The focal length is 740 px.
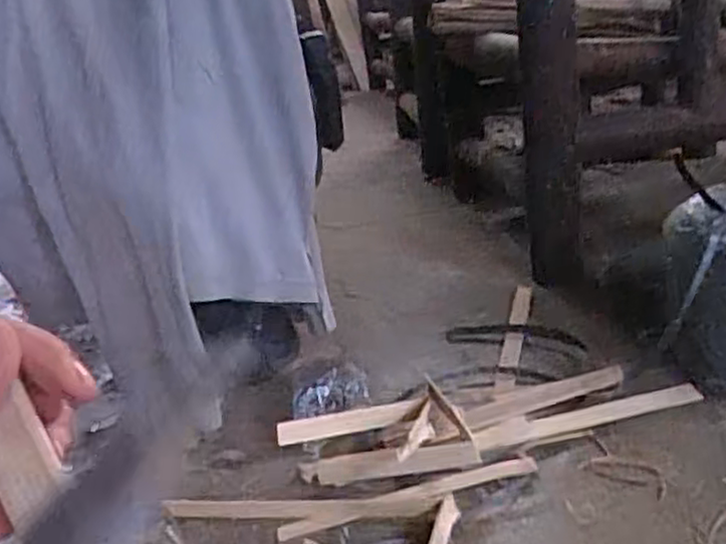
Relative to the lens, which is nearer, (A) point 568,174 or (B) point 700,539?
(B) point 700,539

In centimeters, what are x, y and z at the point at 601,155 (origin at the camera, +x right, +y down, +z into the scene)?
(40.9, -20.1, 125.3)

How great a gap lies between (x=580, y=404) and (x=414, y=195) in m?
0.877

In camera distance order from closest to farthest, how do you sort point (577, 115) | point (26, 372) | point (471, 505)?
point (26, 372), point (471, 505), point (577, 115)

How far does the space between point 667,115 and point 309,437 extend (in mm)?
758

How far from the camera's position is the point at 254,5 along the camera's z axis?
0.707 meters

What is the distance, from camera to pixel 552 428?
0.757m

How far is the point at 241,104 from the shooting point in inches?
28.78

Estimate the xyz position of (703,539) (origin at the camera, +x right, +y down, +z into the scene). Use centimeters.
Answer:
(27.9, 21.9, 59.4)

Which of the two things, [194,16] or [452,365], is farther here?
[452,365]

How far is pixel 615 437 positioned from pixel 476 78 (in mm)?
1001

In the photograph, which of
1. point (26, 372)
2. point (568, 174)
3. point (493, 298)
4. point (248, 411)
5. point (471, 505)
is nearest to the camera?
point (26, 372)

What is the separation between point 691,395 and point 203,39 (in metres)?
0.606

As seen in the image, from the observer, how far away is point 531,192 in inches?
55.42

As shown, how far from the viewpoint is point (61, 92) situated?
659 millimetres

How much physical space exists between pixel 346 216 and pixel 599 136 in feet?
2.020

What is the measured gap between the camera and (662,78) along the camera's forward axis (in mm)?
1103

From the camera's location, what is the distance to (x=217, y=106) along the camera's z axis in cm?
72.4

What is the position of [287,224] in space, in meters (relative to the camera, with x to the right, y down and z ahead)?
(-0.071, -0.045, 0.713)

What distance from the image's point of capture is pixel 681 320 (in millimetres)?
760

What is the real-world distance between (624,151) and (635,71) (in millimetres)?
162

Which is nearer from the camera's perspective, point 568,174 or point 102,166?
point 102,166

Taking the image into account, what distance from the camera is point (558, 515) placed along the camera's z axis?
25.66 inches
